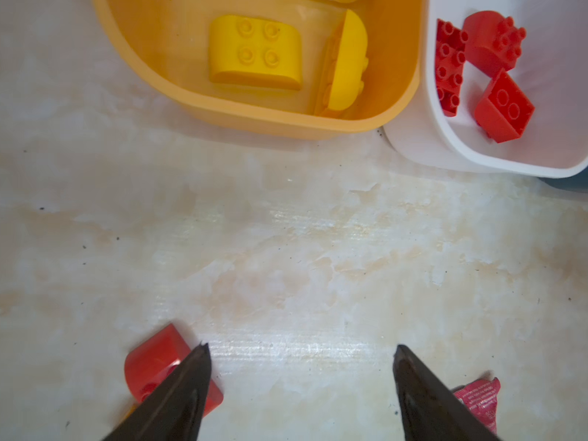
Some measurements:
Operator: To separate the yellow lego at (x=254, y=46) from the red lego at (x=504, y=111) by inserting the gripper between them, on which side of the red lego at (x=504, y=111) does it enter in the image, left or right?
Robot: left
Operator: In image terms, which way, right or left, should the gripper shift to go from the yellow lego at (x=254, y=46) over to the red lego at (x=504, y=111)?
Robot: right
